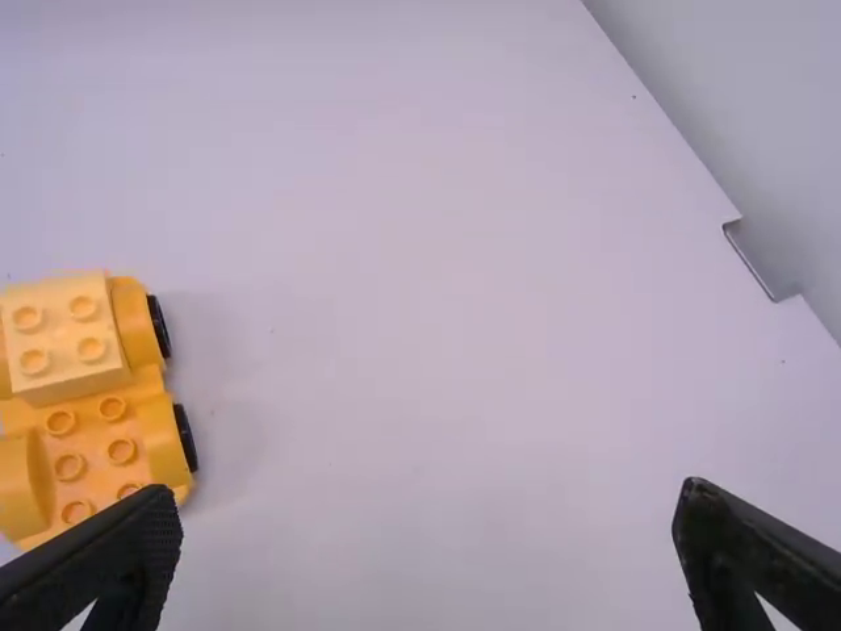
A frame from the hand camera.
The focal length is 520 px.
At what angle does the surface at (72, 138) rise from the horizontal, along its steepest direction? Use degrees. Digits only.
0

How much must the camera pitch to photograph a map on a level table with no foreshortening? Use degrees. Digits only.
31

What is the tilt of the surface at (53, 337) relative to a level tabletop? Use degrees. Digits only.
4

